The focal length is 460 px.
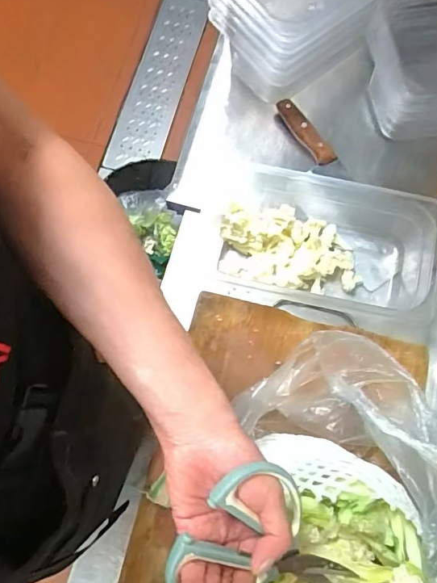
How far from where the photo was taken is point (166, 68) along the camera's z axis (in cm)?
186.7

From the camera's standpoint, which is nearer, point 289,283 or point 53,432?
point 53,432

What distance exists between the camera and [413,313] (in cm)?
57.5

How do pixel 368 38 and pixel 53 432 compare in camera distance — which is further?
pixel 368 38

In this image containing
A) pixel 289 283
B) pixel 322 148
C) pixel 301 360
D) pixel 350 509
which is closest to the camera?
pixel 350 509

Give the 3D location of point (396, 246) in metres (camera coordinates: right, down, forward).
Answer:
(0.272, -0.068, 0.698)

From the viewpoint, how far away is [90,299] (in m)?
0.32

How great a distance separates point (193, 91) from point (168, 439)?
5.597 feet

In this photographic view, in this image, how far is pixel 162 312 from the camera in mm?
335

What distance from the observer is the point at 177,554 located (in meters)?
0.31

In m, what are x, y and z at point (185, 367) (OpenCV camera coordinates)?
(-0.024, 0.057, 0.339)

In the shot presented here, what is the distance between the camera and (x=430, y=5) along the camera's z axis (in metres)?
0.71

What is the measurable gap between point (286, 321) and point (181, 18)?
173.7 cm

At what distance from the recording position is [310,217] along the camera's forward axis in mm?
699

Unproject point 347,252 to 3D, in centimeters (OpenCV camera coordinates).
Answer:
(19.1, -5.8, 67.7)

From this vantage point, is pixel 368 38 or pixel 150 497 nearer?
pixel 150 497

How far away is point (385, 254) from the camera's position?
27.49 inches

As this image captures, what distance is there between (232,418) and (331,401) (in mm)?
252

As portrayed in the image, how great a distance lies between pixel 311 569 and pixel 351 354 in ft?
0.68

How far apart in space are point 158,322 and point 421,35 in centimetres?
68.5

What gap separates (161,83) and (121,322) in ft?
5.73

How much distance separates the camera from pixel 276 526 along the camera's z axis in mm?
320

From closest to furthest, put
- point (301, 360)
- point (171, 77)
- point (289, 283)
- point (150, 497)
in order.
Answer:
point (301, 360)
point (150, 497)
point (289, 283)
point (171, 77)
